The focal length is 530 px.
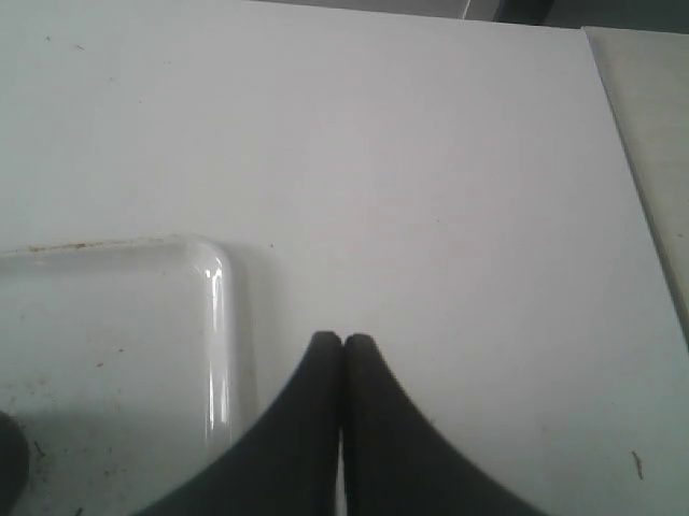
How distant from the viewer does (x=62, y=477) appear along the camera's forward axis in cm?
26.1

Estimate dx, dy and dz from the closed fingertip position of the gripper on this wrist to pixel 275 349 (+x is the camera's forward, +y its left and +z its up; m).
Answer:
(0.183, 0.039, -0.034)

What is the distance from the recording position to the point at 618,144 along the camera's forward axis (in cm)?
40.2

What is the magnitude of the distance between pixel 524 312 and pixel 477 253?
0.047 m

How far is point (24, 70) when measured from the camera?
0.390m

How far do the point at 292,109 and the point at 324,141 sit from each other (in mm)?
38

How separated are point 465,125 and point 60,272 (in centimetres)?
29.0

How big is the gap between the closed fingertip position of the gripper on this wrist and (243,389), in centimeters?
18.6

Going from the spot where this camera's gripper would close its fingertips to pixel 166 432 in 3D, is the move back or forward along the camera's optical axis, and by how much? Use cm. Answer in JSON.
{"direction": "forward", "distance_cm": 15.6}

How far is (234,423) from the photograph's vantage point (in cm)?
27.8

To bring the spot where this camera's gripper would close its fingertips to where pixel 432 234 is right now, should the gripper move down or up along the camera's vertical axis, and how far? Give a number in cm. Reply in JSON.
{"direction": "up", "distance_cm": 3.2}

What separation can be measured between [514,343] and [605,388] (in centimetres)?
5.6

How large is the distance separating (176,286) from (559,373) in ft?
0.754

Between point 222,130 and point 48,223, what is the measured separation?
12.6cm

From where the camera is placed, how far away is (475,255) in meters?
0.344

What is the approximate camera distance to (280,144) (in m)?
0.376

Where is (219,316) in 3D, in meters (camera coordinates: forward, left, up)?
(0.307, 0.072, -0.047)

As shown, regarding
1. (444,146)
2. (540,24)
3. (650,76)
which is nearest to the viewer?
(444,146)

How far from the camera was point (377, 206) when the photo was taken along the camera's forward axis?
14.04 inches

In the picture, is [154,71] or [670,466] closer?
[670,466]

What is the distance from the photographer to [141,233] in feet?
1.085

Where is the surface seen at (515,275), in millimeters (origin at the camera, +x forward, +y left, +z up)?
(339, -109, -26)

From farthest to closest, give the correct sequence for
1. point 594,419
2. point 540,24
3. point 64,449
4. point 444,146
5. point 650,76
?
point 540,24 → point 650,76 → point 444,146 → point 594,419 → point 64,449

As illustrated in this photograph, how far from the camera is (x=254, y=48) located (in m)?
0.420

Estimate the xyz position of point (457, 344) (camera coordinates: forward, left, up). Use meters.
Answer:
(0.313, -0.067, -0.065)

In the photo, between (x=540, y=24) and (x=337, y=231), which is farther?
(x=540, y=24)

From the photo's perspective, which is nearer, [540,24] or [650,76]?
[650,76]
